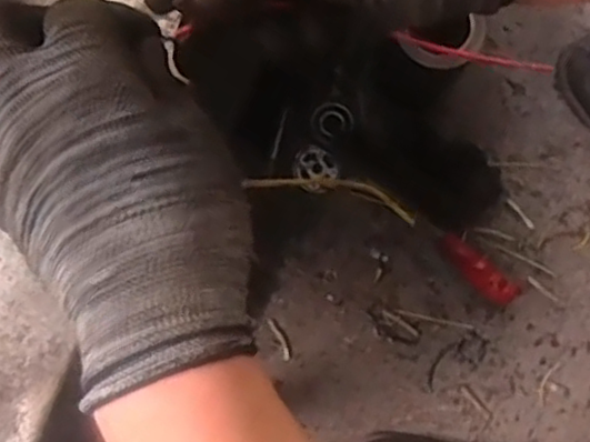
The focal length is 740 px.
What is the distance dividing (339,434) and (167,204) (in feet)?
1.878

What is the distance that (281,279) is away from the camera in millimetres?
792

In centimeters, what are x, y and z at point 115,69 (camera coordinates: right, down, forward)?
(-6.3, -5.3, 25.7)

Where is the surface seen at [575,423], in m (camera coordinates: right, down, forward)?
(0.287, 0.208, 0.759)

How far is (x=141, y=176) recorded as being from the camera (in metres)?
0.252

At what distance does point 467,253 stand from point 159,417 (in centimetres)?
57.4

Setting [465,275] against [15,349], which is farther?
[465,275]

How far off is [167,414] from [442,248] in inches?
22.90

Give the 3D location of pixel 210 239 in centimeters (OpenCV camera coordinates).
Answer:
(-3.0, 0.6, 25.9)

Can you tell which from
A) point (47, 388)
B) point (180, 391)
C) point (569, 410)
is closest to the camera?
point (180, 391)

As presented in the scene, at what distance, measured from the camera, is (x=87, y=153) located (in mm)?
250

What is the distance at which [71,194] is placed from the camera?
0.252 m

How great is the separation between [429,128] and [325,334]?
0.247m

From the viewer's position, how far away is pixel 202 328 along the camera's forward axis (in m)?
0.248

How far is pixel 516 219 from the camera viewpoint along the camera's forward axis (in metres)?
0.803

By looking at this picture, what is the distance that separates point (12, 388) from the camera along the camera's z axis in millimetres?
345

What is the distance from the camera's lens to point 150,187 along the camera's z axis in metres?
0.252

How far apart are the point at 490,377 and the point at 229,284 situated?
22.73 inches

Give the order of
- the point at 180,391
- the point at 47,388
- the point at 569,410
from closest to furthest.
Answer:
the point at 180,391 → the point at 47,388 → the point at 569,410

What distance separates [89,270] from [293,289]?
542mm

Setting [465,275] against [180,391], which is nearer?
[180,391]

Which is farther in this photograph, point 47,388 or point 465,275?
point 465,275

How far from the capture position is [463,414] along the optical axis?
0.767 m
